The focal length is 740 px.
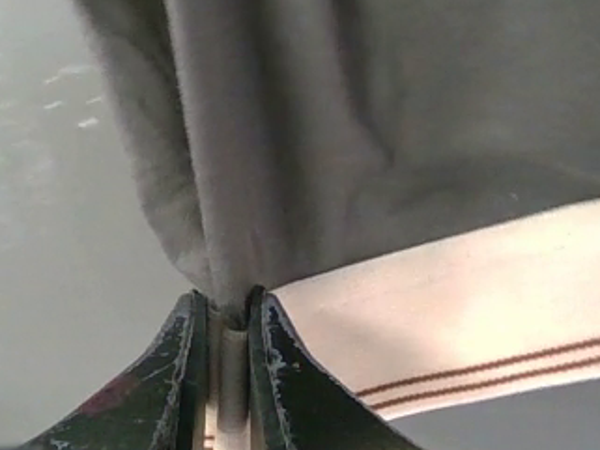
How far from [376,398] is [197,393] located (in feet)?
0.309

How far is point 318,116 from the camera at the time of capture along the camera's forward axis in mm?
155

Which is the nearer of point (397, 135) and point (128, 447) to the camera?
point (128, 447)

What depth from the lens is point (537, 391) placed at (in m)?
0.174

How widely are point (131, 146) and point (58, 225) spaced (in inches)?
1.47

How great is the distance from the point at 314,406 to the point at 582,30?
0.312 ft

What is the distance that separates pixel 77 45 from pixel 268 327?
9.7cm

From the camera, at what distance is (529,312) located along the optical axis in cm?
16.7

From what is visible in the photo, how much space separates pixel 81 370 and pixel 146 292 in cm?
3.9

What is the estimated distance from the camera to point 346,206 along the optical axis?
162mm

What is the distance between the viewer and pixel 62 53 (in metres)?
0.178

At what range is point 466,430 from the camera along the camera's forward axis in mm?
183

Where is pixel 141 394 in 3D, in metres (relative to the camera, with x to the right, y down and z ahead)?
(-0.020, 0.021, 0.091)

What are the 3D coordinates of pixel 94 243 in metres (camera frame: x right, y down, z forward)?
(-0.056, 0.005, 0.197)

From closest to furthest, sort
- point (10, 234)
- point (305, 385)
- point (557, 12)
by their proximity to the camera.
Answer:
point (305, 385) → point (557, 12) → point (10, 234)

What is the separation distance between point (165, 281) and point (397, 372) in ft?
0.213

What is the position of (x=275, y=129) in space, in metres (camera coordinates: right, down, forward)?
(-0.005, -0.020, 0.156)

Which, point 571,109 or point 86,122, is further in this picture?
point 86,122

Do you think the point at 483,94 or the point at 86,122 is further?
the point at 86,122

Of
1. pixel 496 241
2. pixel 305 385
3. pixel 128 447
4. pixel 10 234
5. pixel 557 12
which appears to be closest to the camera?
pixel 128 447

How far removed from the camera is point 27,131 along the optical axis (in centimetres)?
19.0

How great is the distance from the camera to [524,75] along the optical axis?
0.147 meters

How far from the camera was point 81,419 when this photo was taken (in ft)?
0.273
